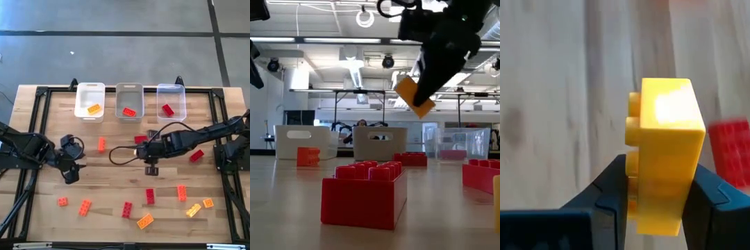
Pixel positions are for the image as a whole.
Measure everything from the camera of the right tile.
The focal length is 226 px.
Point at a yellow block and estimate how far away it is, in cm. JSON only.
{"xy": [664, 153], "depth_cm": 7.2}
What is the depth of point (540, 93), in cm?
19.8
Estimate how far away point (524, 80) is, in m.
0.197
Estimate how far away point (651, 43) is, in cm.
22.1
